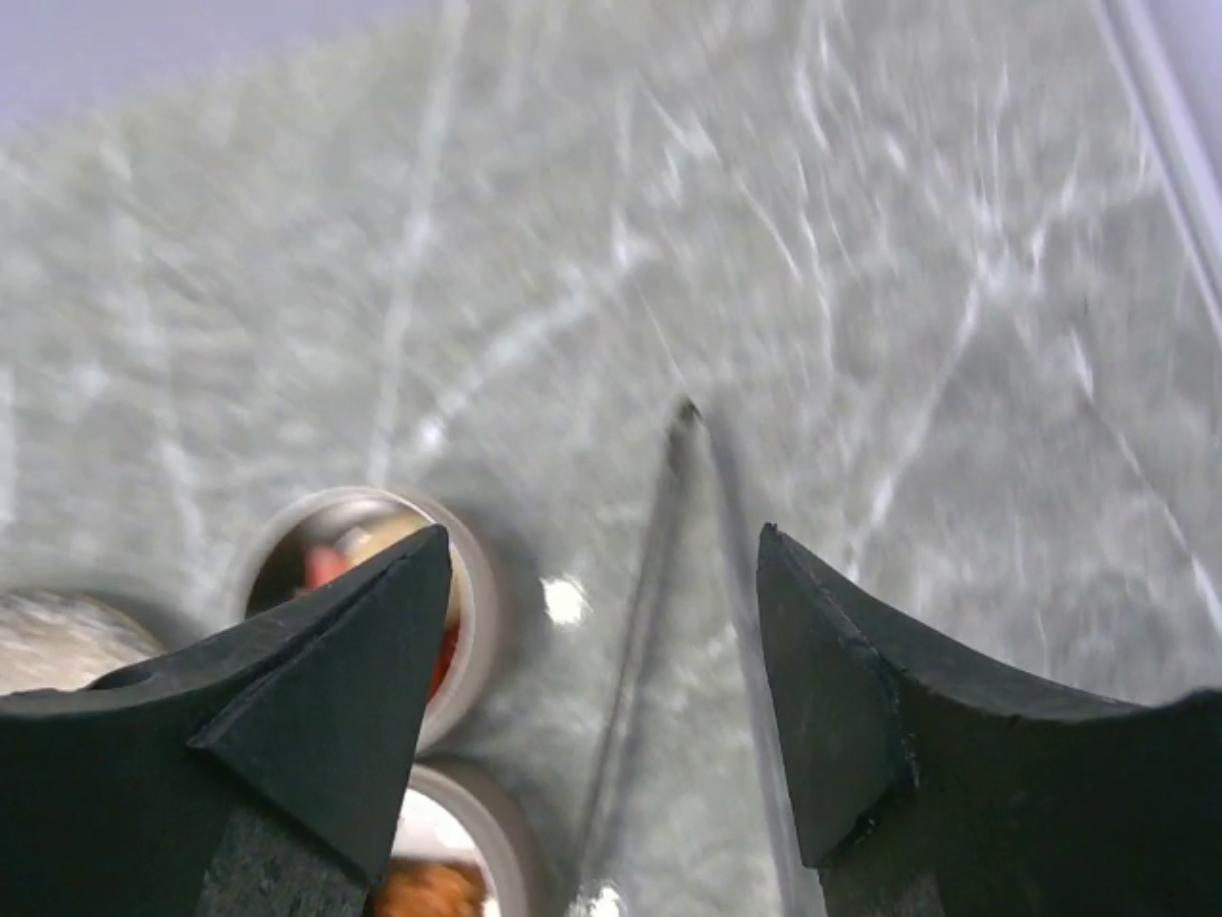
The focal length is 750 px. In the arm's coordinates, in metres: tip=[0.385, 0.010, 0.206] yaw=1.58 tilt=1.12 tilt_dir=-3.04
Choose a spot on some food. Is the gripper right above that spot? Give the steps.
Food: at (417, 889)
Spot straight below the gripper: (705, 596)
Gap right in the image: about -0.115 m
Gap up in the image: about -0.118 m
Image right, in the arm's axes = (cos(yaw), sin(yaw)) = (cos(1.58), sin(1.58)) = (-0.009, 1.000)
Image up, in the arm's axes = (-sin(yaw), cos(yaw)) = (-1.000, -0.009)
Move = gap right * image right + gap up * image up = -0.115 * (-0.009, 1.000) + (-0.118) * (-1.000, -0.009) = (0.119, -0.114) m
Goal = tip + move = (0.385, 0.010) + (0.119, -0.114) = (0.504, -0.104) m
Distance to move = sqrt(0.119^2 + (-0.114)^2) = 0.165 m
Lined up (within 0.02 m)? 0.165 >= 0.02, so no
